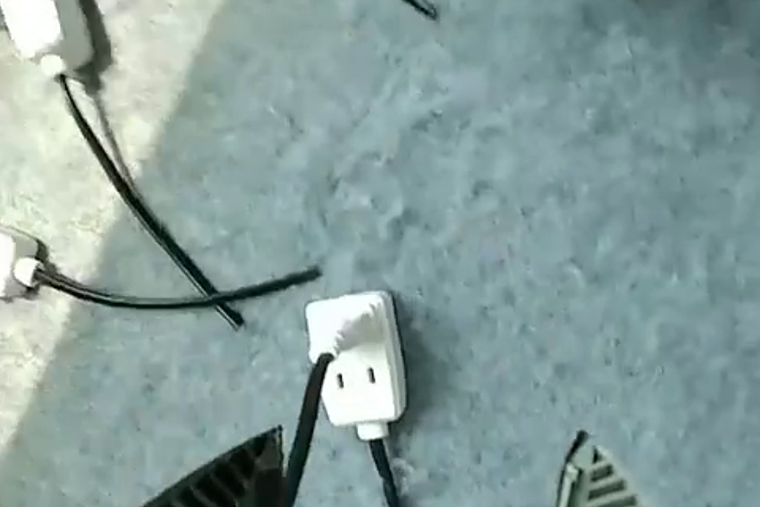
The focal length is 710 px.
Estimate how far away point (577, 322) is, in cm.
25.6
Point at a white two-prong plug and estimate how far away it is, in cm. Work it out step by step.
Position in the image: (353, 327)
Opposite edges: (346, 297), (370, 439)
Apparent size = sqrt((370 - 346)^2 + (439 - 297)^2) = 144 px
Physical size ≈ 5.5 cm
Depth = focal length * physical size / apparent size = 710 * 5.5 / 144 = 27.1 cm
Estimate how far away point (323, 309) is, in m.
0.261
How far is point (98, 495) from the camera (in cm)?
31.8
